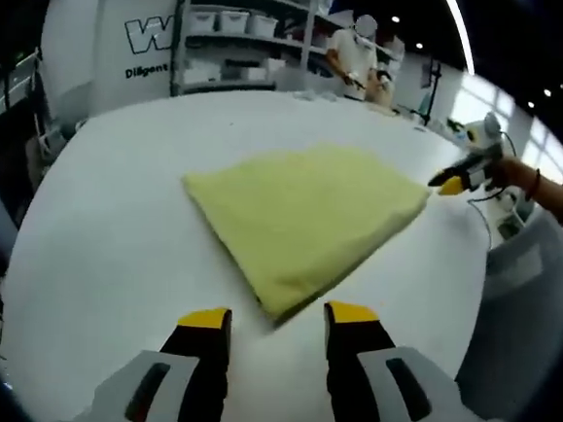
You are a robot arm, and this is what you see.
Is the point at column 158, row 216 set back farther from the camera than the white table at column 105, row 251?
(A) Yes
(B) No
A
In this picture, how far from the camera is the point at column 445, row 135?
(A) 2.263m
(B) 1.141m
A
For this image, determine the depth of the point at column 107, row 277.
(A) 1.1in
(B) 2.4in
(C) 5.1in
C
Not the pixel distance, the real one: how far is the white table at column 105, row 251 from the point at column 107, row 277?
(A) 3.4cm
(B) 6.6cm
A
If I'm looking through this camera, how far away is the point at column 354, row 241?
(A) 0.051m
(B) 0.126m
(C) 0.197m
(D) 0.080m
C
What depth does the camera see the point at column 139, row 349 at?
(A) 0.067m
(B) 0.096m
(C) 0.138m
B
